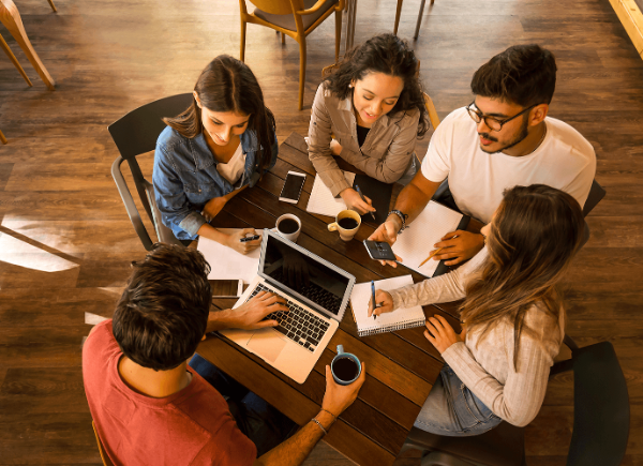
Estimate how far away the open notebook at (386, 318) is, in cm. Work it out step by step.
Endpoints: (354, 318), (421, 306)
True span ≈ 24.4 cm
Apparent span = √((421 - 354)² + (318 - 306)²) = 68 px
Focal length ≈ 400 px
Depth = focal length · true span / apparent span = 400 · 24.4 / 68 = 143.5 cm
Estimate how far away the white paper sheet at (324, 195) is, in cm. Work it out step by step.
Endpoints: (345, 171), (334, 217)
True span ≈ 19.9 cm
Apparent span = √((345 - 334)² + (217 - 171)²) = 47 px
Depth = focal length · true span / apparent span = 400 · 19.9 / 47 = 169.4 cm
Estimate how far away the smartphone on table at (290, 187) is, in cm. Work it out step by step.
Endpoints: (298, 172), (287, 202)
True span ≈ 13.6 cm
Apparent span = √((298 - 287)² + (202 - 172)²) = 32 px
Depth = focal length · true span / apparent span = 400 · 13.6 / 32 = 170.0 cm
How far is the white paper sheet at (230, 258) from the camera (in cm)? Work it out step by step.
Endpoints: (196, 248), (260, 248)
True span ≈ 24.3 cm
Apparent span = 260 - 196 = 64 px
Depth = focal length · true span / apparent span = 400 · 24.3 / 64 = 151.9 cm
